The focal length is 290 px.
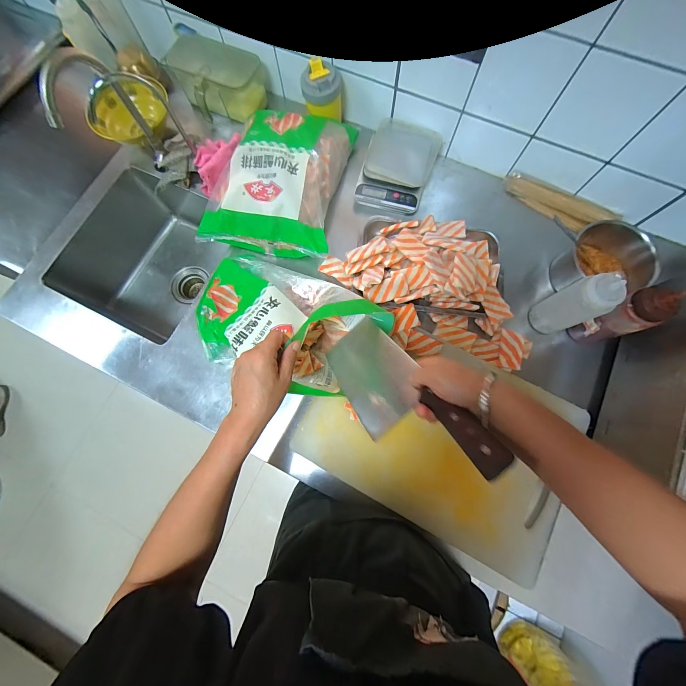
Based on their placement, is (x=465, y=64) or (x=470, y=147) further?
(x=470, y=147)

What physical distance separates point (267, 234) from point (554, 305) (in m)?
0.586

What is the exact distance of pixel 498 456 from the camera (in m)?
0.265

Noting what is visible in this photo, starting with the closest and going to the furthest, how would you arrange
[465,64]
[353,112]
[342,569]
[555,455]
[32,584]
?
[555,455]
[342,569]
[465,64]
[353,112]
[32,584]

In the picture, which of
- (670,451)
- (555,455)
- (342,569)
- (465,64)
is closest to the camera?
(555,455)

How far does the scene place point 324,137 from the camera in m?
0.627

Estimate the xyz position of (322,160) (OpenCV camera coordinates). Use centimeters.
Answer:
(-4.4, -38.0, 61.2)

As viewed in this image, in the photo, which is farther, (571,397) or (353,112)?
(353,112)

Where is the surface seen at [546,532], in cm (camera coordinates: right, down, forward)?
(35.1, 32.8, 50.7)

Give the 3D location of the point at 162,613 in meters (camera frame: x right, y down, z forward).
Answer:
(-0.155, 0.232, 0.252)

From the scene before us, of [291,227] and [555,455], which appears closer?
[555,455]

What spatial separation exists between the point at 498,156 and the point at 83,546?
2.043 m

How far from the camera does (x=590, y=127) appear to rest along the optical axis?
21.06 inches

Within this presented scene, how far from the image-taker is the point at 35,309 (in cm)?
63.5

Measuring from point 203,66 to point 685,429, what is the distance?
1124mm

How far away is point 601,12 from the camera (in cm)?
41.0

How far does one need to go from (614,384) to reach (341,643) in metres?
0.616

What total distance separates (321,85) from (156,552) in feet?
2.761

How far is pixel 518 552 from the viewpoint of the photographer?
1.633ft

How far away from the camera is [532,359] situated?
691mm

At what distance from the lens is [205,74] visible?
66.6 centimetres

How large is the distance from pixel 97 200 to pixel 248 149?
1.413 feet

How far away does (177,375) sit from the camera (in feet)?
1.969
